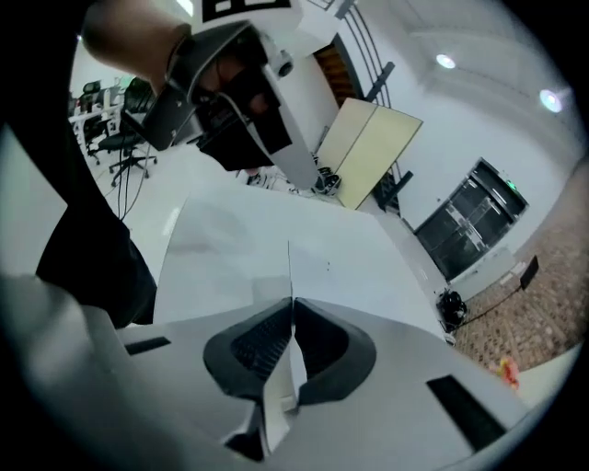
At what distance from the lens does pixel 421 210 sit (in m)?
3.538

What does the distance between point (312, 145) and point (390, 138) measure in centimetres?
292.8

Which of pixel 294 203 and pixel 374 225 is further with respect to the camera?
pixel 374 225

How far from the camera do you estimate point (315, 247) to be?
0.262 meters

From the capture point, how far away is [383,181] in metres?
3.800

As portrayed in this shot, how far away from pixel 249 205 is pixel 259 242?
9.3 centimetres

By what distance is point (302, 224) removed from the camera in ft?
0.962

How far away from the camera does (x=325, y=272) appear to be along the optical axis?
0.230 m

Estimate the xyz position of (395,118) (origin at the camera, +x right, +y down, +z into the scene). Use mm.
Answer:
(1506, -1709, 1443)

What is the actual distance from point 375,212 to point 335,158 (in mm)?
1785

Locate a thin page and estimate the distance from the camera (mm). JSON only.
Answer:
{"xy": [290, 268], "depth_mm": 209}

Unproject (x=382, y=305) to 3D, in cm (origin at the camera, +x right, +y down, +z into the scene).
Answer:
(17.2, 14.5, 22.7)

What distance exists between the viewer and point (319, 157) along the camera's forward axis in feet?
9.730

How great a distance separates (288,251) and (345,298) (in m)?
0.124

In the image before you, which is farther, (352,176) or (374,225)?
(352,176)

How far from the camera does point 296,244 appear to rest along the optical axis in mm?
249

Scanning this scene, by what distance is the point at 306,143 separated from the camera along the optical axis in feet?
12.819

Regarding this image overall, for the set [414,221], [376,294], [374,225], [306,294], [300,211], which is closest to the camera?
[306,294]
